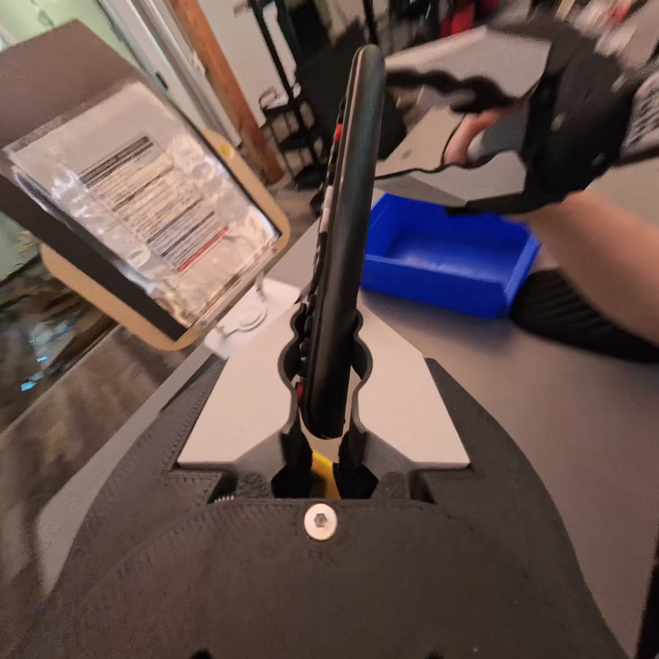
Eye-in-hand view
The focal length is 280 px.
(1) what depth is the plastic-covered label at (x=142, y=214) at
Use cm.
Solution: 42.4 cm
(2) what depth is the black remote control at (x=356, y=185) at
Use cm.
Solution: 11.2 cm
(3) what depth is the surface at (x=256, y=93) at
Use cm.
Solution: 436.4 cm
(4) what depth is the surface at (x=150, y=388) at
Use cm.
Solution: 178.3 cm
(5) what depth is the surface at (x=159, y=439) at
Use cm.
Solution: 6.9 cm
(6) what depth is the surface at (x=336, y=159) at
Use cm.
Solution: 11.8 cm
